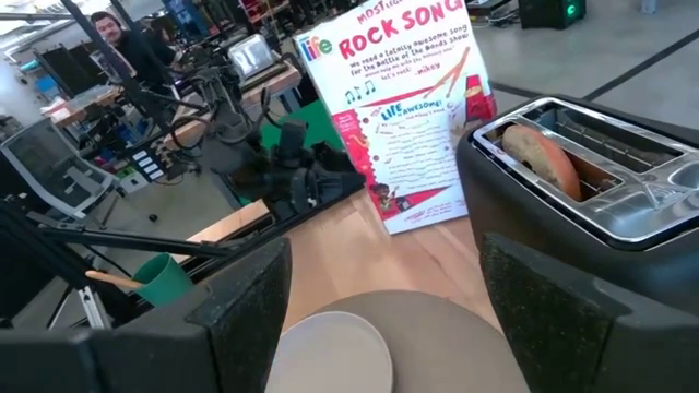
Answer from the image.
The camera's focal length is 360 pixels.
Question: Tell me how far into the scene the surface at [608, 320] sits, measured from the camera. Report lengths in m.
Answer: Close to 0.059 metres.

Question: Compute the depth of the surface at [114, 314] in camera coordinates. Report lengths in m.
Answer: 0.661 metres from the camera.

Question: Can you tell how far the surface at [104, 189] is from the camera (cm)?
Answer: Its depth is about 285.0 centimetres.

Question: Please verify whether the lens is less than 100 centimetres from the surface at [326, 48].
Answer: yes

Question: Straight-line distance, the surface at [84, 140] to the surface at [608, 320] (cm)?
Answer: It comes to 205.3 centimetres.

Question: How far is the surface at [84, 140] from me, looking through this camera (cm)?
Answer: The camera is 163.9 centimetres from the surface at [84, 140].

